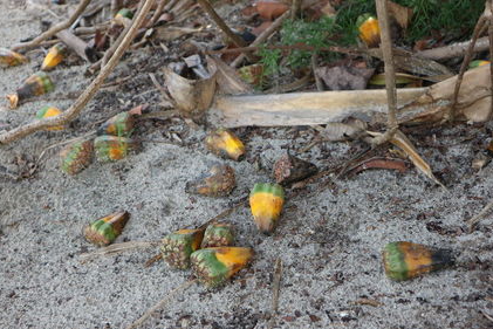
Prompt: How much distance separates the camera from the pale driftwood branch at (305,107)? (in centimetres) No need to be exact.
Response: 111 cm

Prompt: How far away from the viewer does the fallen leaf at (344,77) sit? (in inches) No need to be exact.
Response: 44 in

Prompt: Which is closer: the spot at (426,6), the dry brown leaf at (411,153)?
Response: the dry brown leaf at (411,153)

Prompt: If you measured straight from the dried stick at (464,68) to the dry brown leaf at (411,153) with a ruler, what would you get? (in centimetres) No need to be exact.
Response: 12 cm

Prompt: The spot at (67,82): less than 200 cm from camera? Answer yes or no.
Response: yes

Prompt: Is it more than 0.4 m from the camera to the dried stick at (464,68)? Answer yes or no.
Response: yes

